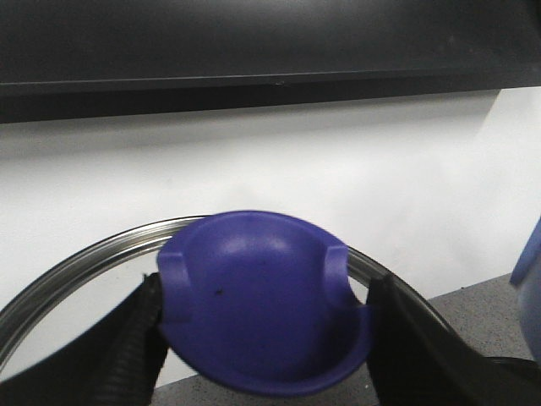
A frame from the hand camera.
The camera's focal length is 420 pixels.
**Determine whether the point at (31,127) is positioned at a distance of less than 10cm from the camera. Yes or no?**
no

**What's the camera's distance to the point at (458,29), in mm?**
343mm

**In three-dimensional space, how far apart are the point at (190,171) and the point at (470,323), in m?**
0.415m

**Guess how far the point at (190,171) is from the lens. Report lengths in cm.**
33.9cm

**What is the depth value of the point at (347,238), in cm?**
44.6cm

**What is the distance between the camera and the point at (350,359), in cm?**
9.7cm

